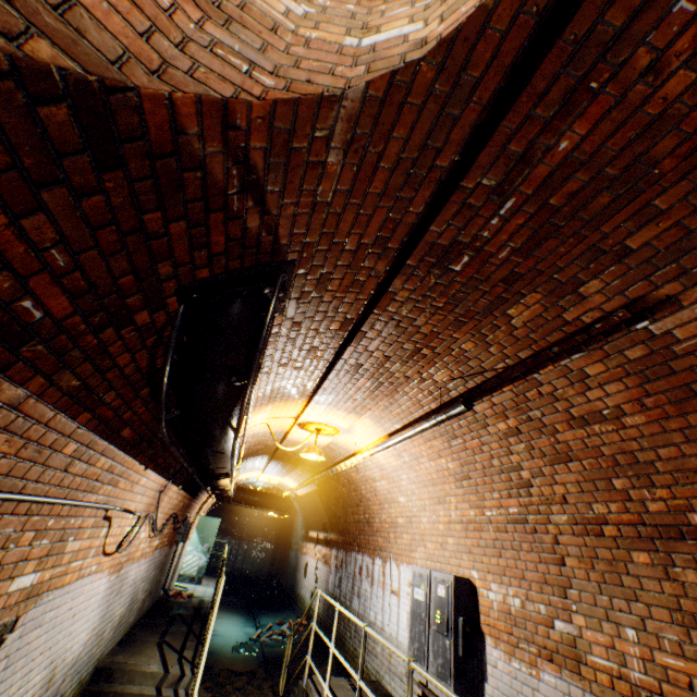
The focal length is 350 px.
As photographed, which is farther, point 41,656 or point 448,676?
point 448,676

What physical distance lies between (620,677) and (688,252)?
331 centimetres

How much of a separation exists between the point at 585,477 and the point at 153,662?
6793mm

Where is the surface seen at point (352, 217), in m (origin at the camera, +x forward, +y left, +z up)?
(2.04, -0.02, 0.77)

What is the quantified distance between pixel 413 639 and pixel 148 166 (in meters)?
6.46

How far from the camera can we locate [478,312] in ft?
8.66

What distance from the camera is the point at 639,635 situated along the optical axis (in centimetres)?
273

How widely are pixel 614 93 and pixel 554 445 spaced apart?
2.86m

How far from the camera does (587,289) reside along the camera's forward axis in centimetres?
229

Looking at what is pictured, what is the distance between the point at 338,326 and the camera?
10.7 feet

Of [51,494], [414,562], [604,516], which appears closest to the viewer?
[51,494]

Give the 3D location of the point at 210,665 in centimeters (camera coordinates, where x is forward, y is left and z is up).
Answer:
(838, 331, -763)

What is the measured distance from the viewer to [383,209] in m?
2.03

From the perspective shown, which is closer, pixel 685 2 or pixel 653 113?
pixel 685 2

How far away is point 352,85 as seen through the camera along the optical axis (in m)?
1.39

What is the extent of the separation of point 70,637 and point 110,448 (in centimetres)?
259

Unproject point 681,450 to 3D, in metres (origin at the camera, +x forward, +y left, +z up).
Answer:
(2.43, -2.32, -0.71)

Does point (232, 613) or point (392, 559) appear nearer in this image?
point (392, 559)

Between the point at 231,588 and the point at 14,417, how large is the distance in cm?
1989

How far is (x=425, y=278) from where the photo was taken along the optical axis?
94.7 inches

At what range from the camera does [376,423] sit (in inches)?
217

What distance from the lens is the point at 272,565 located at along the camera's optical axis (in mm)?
18781

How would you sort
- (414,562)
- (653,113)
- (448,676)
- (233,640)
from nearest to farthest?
(653,113), (448,676), (414,562), (233,640)
